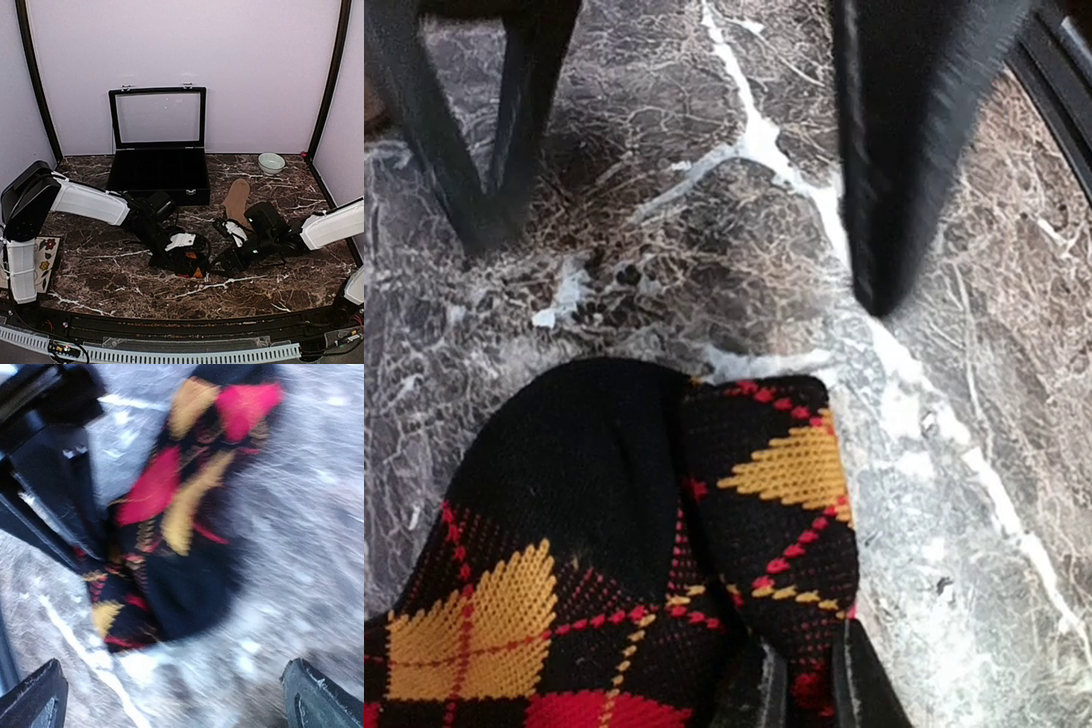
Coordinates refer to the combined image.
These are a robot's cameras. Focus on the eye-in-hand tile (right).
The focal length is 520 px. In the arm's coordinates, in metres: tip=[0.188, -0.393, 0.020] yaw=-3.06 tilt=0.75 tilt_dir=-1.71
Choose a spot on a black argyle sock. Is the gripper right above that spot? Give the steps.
Black argyle sock: at (614, 563)
Going straight down, the gripper lands at: (809, 642)
Error right in the picture ~ -0.037 m
Error up in the picture ~ 0.015 m
Picture right, in the arm's axes = (cos(yaw), sin(yaw)) = (cos(-3.06), sin(-3.06)) = (-0.997, -0.082)
Picture up, in the arm's axes = (-sin(yaw), cos(yaw)) = (0.082, -0.997)
Move = error right * picture right + error up * picture up = -0.037 * (-0.997, -0.082) + 0.015 * (0.082, -0.997) = (0.038, -0.012) m
Goal = tip + move = (0.188, -0.393) + (0.038, -0.012) = (0.226, -0.405) m
Length of the move = sqrt(0.038**2 + (-0.012)**2) = 0.040 m
Lined up (within 0.02 m)? 0.040 >= 0.02, so no
